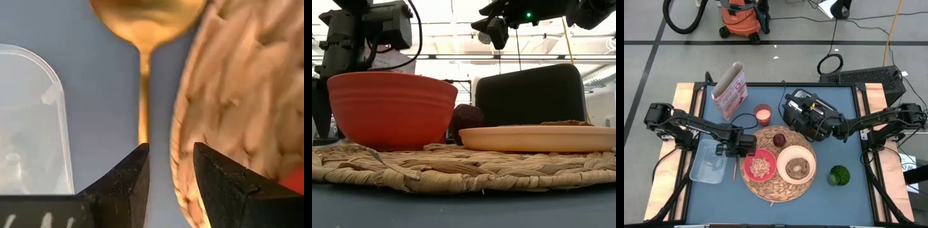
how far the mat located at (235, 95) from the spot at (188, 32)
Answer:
0.041 metres
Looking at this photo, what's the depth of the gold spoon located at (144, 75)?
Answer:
0.110 metres
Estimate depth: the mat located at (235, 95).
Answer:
0.110 metres
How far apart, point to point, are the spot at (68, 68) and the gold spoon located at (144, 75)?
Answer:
0.041 metres
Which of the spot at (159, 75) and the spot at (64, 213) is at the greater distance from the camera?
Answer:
The spot at (159, 75)
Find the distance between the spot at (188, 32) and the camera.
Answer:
0.099 metres
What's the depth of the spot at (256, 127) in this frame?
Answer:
0.117 metres
